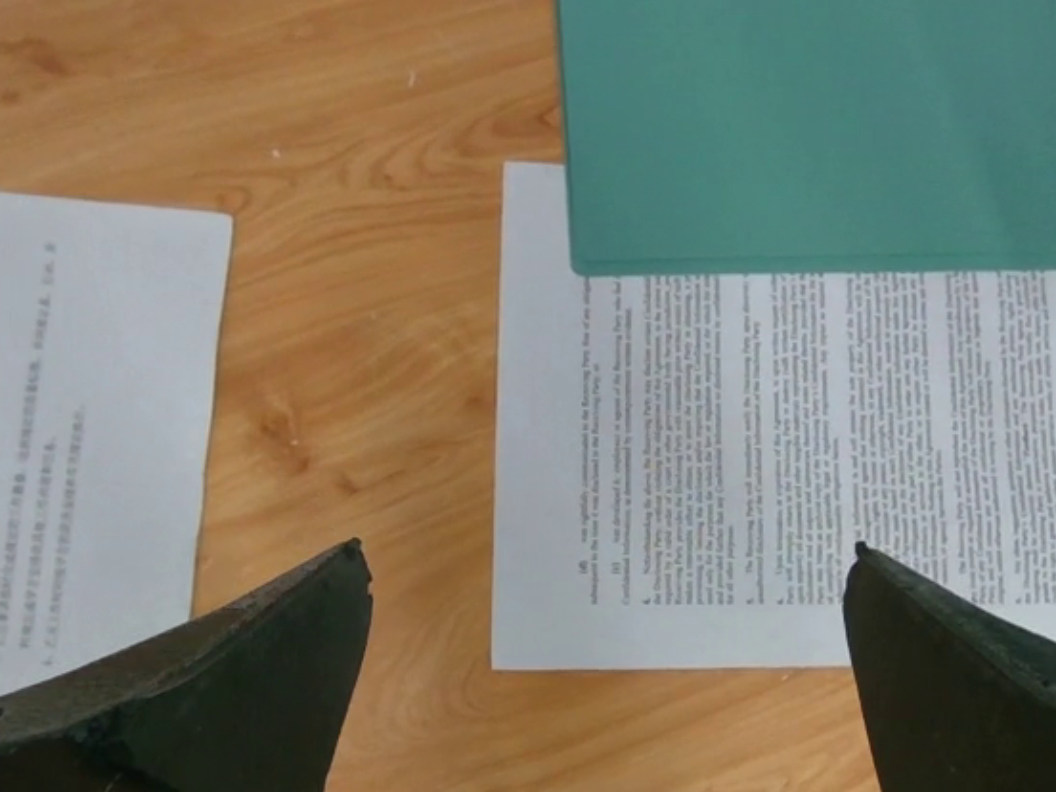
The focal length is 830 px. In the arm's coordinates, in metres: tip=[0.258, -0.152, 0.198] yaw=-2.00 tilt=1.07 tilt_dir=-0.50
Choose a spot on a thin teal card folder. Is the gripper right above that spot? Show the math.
Thin teal card folder: at (810, 134)
Where the gripper would land: (548, 589)
Error right in the image ≈ 0.111 m
Error up in the image ≈ 0.202 m
Image right, in the arm's axes = (cos(yaw), sin(yaw)) = (cos(-2.00), sin(-2.00)) = (-0.416, -0.909)
Image up, in the arm's axes = (-sin(yaw), cos(yaw)) = (0.909, -0.416)
Move = error right · image right + error up · image up = 0.111 · (-0.416, -0.909) + 0.202 · (0.909, -0.416) = (0.137, -0.185) m
New position = tip + move = (0.258, -0.152) + (0.137, -0.185) = (0.395, -0.337) m
Distance to move = √(0.137² + (-0.185)²) = 0.230 m
Lined up (within 0.02 m)? 0.230 ≥ 0.02, so no
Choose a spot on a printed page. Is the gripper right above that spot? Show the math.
Printed page: at (752, 421)
Where the gripper would land: (548, 589)
Error right in the image ≈ 0.084 m
Error up in the image ≈ 0.070 m
Image right, in the arm's axes = (cos(yaw), sin(yaw)) = (cos(-2.00), sin(-2.00)) = (-0.416, -0.909)
Image up, in the arm's axes = (-sin(yaw), cos(yaw)) = (0.909, -0.416)
Move = error right · image right + error up · image up = 0.084 · (-0.416, -0.909) + 0.070 · (0.909, -0.416) = (0.029, -0.105) m
New position = tip + move = (0.258, -0.152) + (0.029, -0.105) = (0.287, -0.257) m
Distance to move = √(0.029² + (-0.105)²) = 0.109 m
Lined up (within 0.02 m)? 0.109 ≥ 0.02, so no
